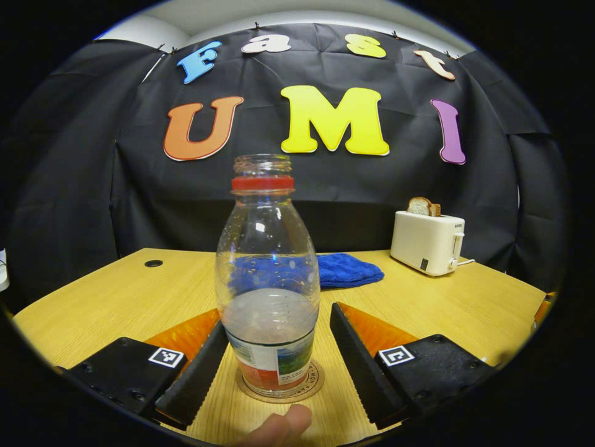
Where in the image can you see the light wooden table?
[447,304]

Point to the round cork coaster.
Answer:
(313, 380)

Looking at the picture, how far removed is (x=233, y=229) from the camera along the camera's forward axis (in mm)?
94

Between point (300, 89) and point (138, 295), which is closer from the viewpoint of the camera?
point (138, 295)

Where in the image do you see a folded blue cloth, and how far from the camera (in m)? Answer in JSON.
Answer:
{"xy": [348, 270], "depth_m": 0.389}

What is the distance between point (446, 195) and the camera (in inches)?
21.40

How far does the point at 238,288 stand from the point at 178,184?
56.9cm

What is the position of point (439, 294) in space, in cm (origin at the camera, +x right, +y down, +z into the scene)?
(29.4, 16.2, 30.0)

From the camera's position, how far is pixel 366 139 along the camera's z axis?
0.530 meters

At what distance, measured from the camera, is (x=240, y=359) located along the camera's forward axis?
103 mm

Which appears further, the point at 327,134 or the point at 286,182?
the point at 327,134

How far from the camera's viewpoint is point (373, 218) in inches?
22.56

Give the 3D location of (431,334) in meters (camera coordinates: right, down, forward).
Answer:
(0.198, 0.180, 0.190)

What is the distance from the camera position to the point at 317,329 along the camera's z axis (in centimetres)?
23.2

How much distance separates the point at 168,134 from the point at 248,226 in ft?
2.227

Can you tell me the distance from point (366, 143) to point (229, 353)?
648 mm

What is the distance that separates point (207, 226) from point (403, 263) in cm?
58.5

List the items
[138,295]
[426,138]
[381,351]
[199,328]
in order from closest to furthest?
[381,351], [199,328], [138,295], [426,138]

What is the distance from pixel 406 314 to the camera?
25.4 centimetres

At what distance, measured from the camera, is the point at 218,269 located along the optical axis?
0.095 meters
